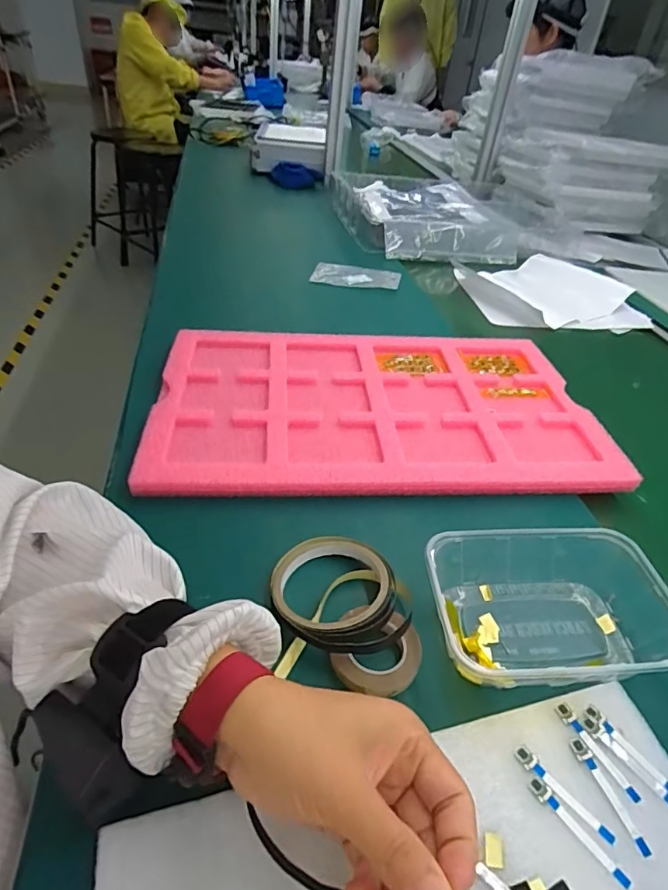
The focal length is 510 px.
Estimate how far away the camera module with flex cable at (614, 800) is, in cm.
29.4
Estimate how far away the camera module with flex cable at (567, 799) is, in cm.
29.2
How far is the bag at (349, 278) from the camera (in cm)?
89.5
